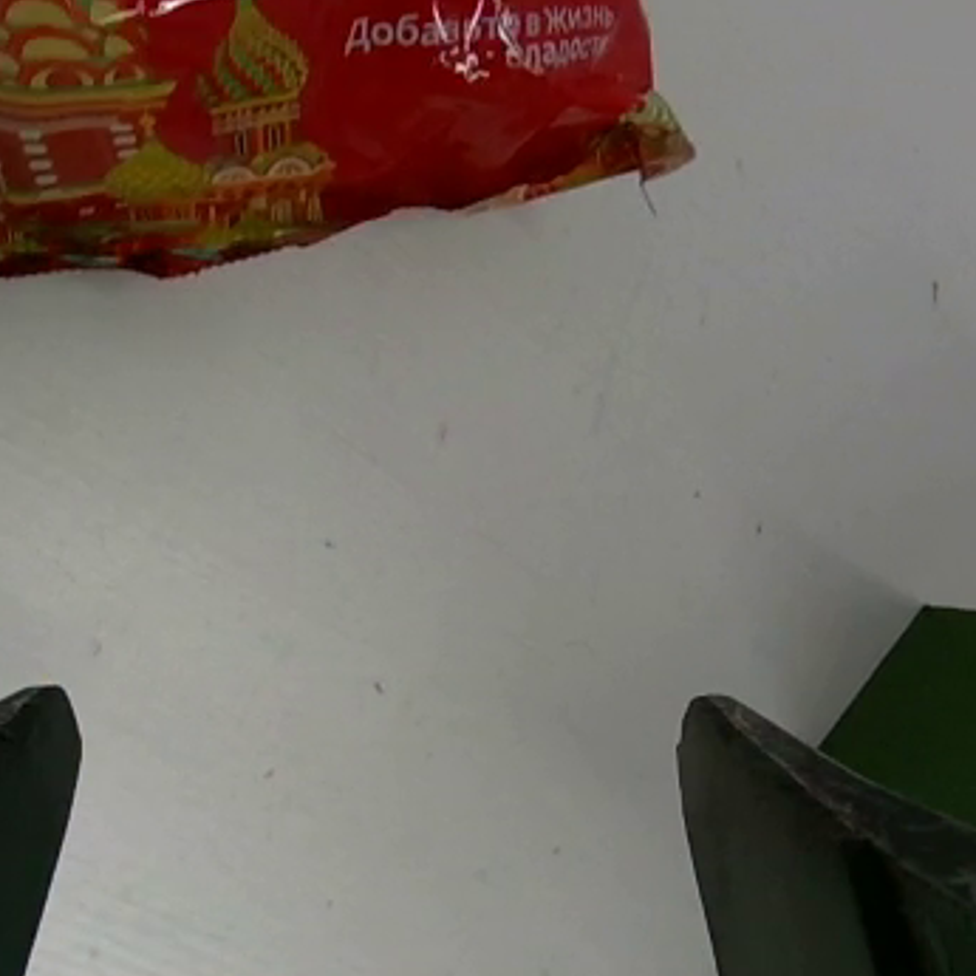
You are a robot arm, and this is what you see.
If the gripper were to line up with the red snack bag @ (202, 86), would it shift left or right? Left
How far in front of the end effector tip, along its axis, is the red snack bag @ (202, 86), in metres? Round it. Roughly 0.15 metres
